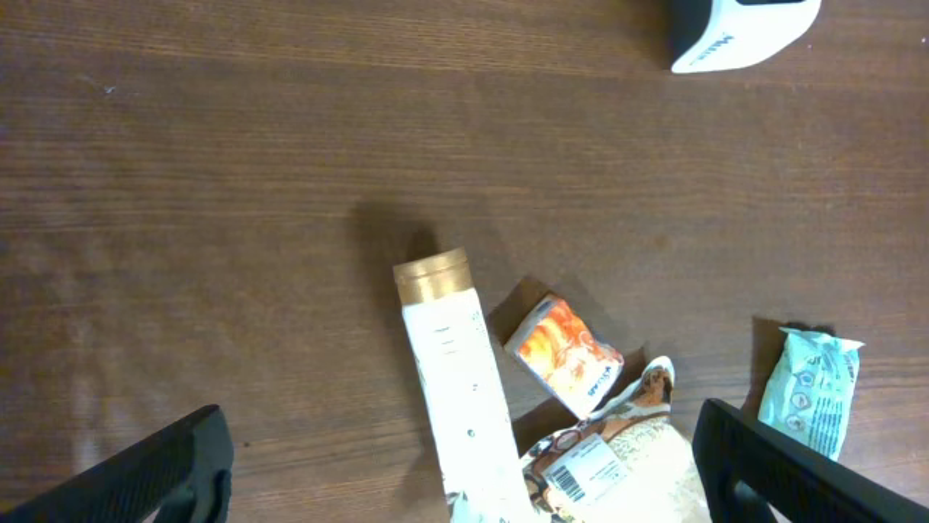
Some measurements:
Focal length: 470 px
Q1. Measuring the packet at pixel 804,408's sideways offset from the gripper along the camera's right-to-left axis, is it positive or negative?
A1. negative

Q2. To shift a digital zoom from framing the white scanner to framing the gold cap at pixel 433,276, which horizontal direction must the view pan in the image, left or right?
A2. left

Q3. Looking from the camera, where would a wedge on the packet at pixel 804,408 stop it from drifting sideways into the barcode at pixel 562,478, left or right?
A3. left

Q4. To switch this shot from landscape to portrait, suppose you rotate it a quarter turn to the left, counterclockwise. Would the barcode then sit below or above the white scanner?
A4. below

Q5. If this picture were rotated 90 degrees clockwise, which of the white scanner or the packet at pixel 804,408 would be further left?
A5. the packet

